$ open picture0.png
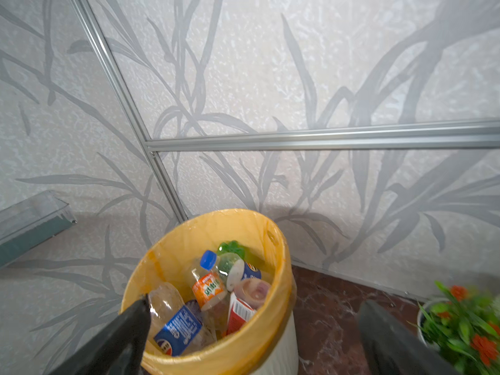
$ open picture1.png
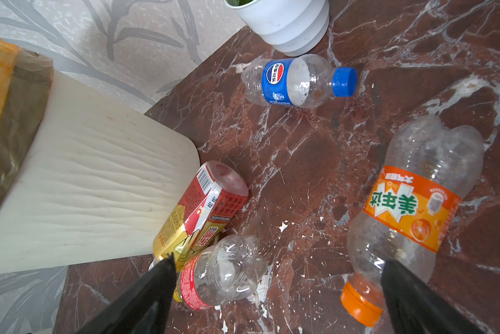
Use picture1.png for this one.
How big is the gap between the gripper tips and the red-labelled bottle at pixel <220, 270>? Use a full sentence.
The separation between the fingertips and the red-labelled bottle at pixel <220, 270> measures 149 mm.
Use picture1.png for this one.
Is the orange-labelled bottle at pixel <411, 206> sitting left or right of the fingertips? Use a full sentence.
With respect to the fingers, the orange-labelled bottle at pixel <411, 206> is located on the right.
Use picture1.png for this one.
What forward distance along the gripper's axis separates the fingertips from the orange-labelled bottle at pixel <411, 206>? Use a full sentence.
Along the tool axis, the orange-labelled bottle at pixel <411, 206> sits beyond the tool tip by 52 mm.
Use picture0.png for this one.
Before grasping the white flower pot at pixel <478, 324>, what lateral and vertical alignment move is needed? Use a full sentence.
You point straight at the white flower pot at pixel <478, 324> after moving 316 mm right and 198 mm down.
